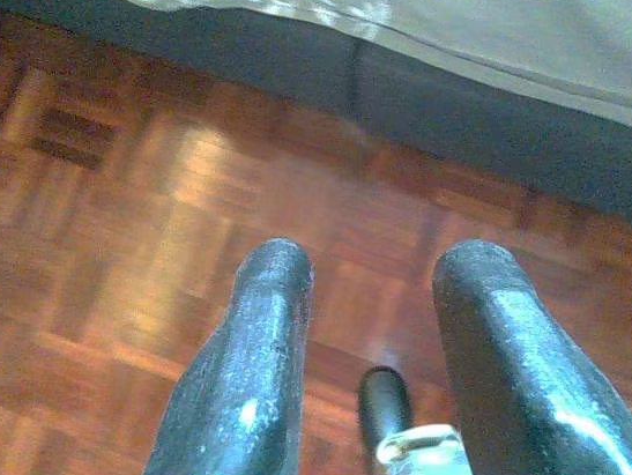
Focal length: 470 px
Under 20 in from the camera, the spot at pixel (121, 170)?
no
Under 6 in from the camera, the spot at pixel (216, 335)?
yes
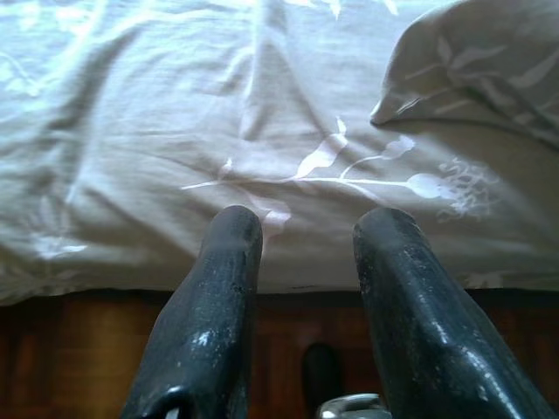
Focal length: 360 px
Under 8 in from the camera, the spot at pixel (127, 45)?
no
Under 6 in from the camera, the spot at pixel (58, 188)?
no
